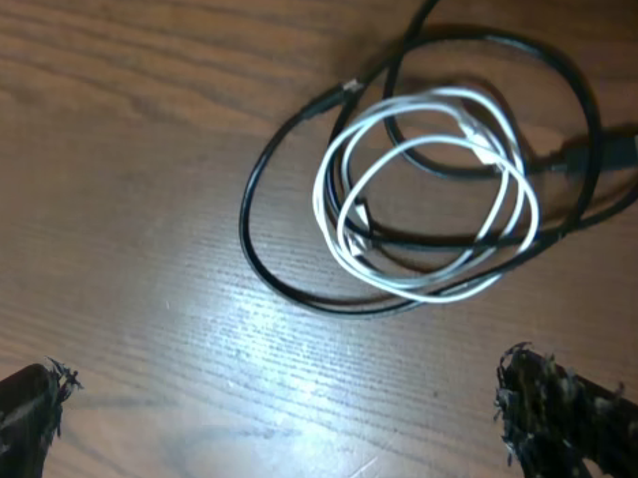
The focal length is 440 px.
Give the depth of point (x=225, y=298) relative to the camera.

Approximately 263 millimeters.

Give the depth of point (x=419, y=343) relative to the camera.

Approximately 254 millimeters.

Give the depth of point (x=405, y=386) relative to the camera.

Approximately 261 millimeters.

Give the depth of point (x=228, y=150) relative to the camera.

Approximately 243 millimeters.

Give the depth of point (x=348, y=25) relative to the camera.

Approximately 222 millimeters.

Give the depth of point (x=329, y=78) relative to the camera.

Approximately 228 millimeters.

